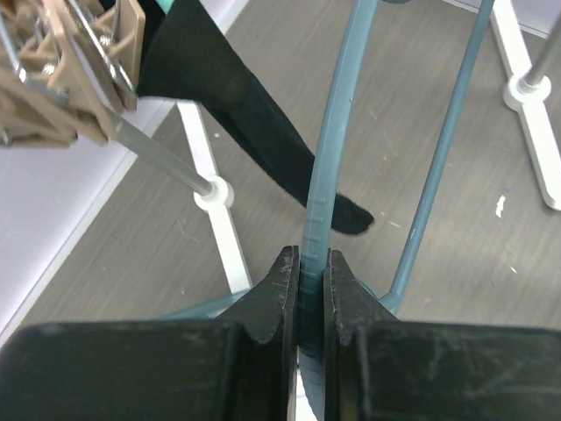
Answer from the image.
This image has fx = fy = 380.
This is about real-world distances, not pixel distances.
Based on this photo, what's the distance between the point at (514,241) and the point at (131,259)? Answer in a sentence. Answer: That's roughly 58.1 cm.
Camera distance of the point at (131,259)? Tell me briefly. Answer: 63.1 cm or so.
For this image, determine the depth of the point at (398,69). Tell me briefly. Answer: Roughly 60.4 cm.
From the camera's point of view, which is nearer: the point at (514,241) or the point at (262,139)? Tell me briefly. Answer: The point at (262,139), it seems.
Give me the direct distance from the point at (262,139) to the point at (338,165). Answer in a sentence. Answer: My estimate is 6.6 cm.
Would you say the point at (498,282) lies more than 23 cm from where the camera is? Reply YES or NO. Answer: YES
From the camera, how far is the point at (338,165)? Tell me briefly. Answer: Somewhere near 11.3 cm.
